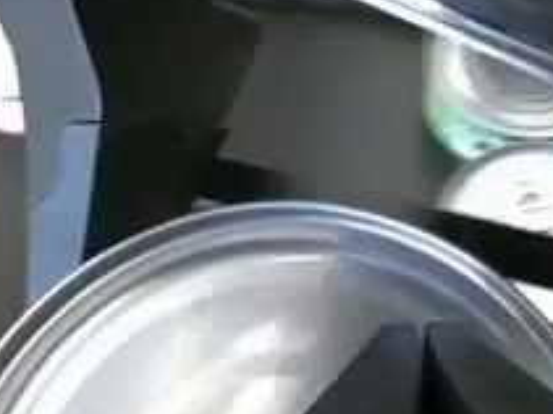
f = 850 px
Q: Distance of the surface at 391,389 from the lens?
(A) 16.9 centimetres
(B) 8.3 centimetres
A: B
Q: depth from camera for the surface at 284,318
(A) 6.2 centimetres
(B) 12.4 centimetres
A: B
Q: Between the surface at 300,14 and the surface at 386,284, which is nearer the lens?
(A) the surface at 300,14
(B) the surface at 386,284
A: B
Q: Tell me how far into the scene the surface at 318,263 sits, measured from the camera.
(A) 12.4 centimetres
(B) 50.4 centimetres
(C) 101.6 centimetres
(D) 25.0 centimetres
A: A
